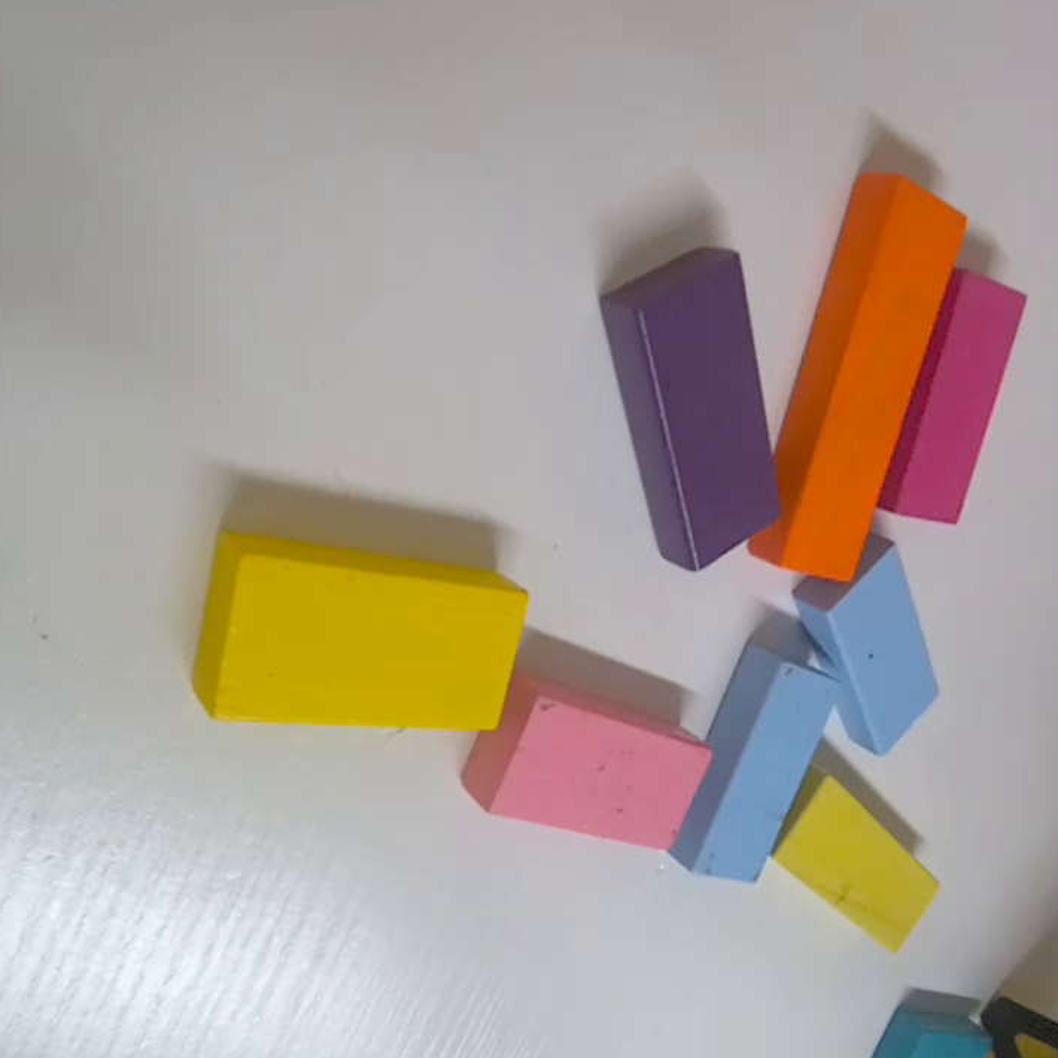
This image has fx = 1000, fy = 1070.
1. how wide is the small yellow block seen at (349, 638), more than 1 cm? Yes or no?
Yes.
